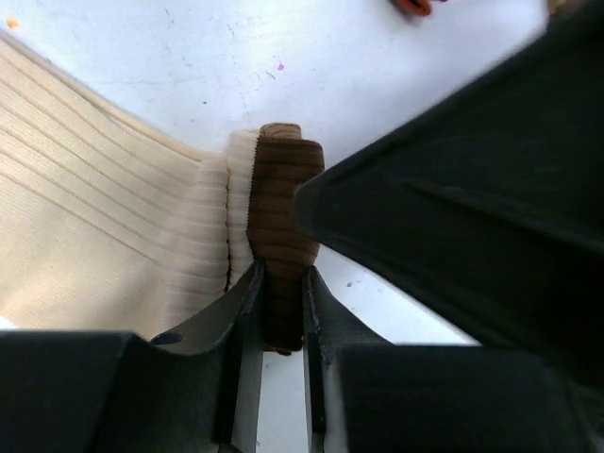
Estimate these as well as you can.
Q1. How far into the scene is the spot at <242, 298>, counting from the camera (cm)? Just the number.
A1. 10

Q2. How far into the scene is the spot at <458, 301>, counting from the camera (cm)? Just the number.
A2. 8

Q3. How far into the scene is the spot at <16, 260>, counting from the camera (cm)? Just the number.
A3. 12

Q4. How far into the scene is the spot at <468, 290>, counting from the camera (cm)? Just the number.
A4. 8

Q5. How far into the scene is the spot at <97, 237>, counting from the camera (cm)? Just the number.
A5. 13

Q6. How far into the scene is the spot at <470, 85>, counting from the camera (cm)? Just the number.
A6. 7

